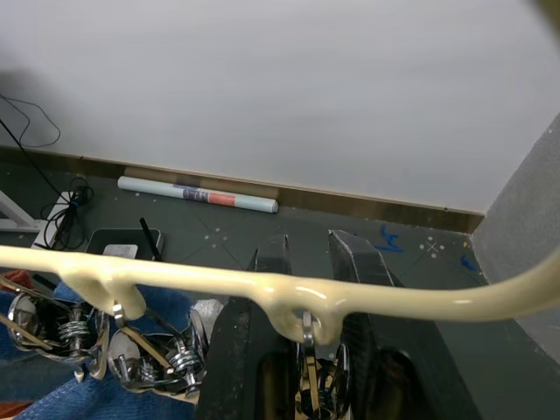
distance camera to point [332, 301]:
6.1 cm
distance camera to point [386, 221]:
113.9 cm
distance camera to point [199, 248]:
108.7 cm
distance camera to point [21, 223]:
107.6 cm
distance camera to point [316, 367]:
7.3 cm
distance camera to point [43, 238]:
107.7 cm
